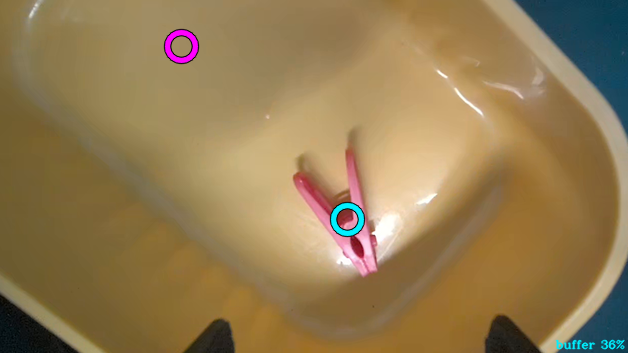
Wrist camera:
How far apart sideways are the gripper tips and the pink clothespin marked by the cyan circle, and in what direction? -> Left: 0.3 cm
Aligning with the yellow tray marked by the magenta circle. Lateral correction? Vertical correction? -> Left: 8.0 cm, up: 5.8 cm
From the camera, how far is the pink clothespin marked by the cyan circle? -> 16.8 cm
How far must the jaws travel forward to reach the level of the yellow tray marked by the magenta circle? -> 9.7 cm
